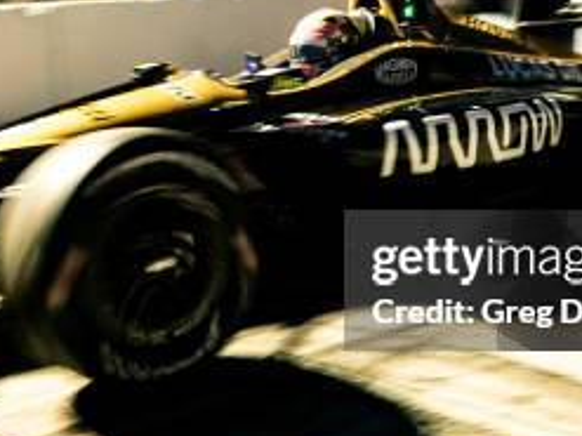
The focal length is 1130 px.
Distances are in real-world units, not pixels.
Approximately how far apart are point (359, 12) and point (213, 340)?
186 centimetres

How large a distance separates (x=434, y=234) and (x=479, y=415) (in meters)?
1.16

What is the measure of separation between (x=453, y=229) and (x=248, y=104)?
0.91m

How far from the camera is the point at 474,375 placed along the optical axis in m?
3.37

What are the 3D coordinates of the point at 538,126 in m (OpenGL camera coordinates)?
(0.95, 0.36, -4.41)

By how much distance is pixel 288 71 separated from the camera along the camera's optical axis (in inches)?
164

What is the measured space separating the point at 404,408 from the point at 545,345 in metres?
0.70

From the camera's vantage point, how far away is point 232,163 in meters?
3.39

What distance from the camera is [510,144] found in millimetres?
4292

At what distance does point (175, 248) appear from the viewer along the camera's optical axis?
2.99 meters

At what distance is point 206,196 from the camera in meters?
3.05

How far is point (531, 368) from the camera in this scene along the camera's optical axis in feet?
11.3

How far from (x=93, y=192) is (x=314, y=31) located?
5.74 ft

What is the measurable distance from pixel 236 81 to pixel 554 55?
1.68 meters

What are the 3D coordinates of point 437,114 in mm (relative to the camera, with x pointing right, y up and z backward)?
(530, 380, -4153)

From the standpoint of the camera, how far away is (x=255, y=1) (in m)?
10.4

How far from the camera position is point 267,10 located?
34.6ft

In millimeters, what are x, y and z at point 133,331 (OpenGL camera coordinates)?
(-405, -287, -2906)
